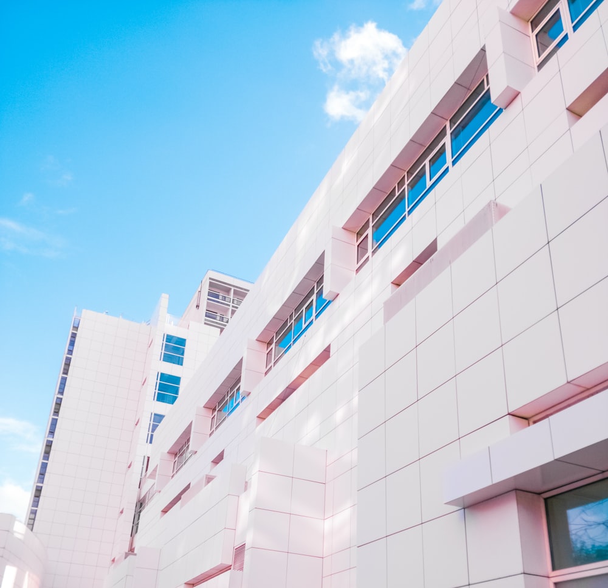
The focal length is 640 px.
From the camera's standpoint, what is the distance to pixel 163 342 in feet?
193

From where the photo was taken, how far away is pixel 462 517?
9398 mm

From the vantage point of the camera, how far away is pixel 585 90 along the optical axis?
11.8 m

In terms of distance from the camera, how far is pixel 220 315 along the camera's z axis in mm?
72500

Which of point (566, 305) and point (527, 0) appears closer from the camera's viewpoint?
point (566, 305)

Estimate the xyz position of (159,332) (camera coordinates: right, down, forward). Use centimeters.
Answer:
(-1344, 357, 5912)

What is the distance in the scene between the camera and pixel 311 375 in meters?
21.3

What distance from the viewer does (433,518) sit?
995cm

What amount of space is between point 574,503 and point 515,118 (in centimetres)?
852

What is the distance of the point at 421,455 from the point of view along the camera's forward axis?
10.6m

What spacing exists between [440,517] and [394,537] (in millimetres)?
1312

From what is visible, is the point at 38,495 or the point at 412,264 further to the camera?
the point at 38,495

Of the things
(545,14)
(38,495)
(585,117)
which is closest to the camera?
(585,117)

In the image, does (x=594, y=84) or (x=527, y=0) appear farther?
(x=527, y=0)

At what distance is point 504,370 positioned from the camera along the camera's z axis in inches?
361

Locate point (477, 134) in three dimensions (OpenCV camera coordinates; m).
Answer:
(4.29, -3.95, 15.70)

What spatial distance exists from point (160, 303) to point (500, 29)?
171 feet

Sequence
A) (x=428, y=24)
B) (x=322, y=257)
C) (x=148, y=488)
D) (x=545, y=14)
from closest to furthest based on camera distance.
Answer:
(x=545, y=14)
(x=428, y=24)
(x=322, y=257)
(x=148, y=488)

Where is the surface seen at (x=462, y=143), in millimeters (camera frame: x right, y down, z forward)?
(4090, -3879, 16344)

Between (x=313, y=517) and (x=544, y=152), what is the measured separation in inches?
423

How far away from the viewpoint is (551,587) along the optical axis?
7961 millimetres

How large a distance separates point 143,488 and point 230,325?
64.9 feet

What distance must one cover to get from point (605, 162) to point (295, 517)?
12.1 meters
